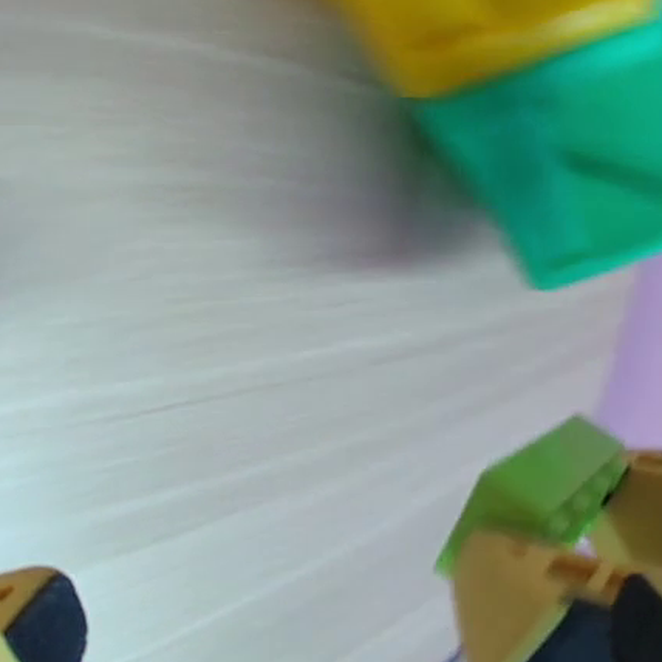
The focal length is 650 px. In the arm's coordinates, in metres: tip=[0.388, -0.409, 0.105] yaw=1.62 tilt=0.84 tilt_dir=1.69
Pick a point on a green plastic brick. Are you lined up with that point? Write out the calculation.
Green plastic brick: pixel (545, 494)
Spot straight below the gripper: (69, 392)
Gap right in the image: about 0.062 m
Gap up in the image: about -0.016 m
Image right, in the arm's axes = (cos(yaw), sin(yaw)) = (cos(1.62), sin(1.62)) = (-0.049, 0.999)
Image up, in the arm's axes = (-sin(yaw), cos(yaw)) = (-0.999, -0.049)
Move = gap right * image right + gap up * image up = 0.062 * (-0.049, 0.999) + (-0.016) * (-0.999, -0.049) = (0.013, 0.063) m
New position = tip + move = (0.388, -0.409) + (0.013, 0.063) = (0.401, -0.346) m
Distance to move = sqrt(0.013^2 + 0.063^2) = 0.064 m
Lined up (within 0.02 m)? 0.064 >= 0.02, so no
